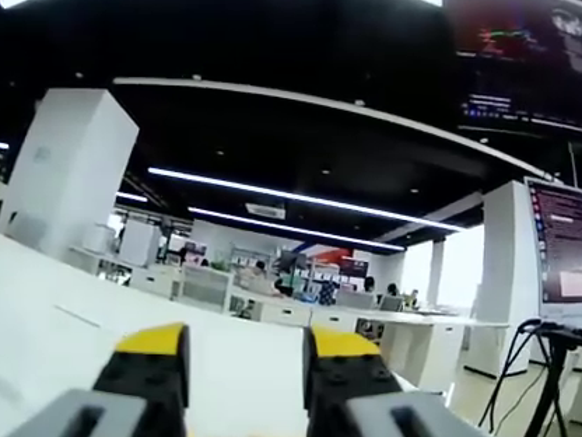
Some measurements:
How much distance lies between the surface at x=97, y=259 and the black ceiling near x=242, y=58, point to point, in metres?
2.708
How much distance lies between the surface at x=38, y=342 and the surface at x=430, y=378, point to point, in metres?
2.960
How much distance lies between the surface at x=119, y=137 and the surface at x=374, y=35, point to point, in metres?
3.155
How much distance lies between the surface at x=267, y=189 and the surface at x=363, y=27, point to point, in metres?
3.243
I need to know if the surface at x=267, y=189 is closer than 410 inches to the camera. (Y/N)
Y
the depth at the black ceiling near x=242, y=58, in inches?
99.4
